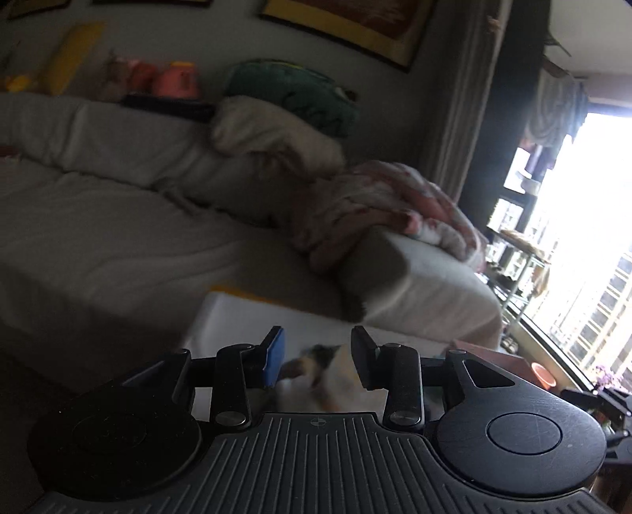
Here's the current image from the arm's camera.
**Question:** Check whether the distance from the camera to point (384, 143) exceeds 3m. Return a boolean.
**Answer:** false

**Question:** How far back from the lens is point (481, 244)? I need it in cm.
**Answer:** roughly 70.3cm

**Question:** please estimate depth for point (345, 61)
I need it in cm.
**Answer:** roughly 100.0cm

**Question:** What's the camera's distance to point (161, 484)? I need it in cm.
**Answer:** roughly 3.7cm

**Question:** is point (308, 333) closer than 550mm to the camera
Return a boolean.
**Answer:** true

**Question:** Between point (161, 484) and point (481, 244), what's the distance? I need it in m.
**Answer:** roughly 0.818m

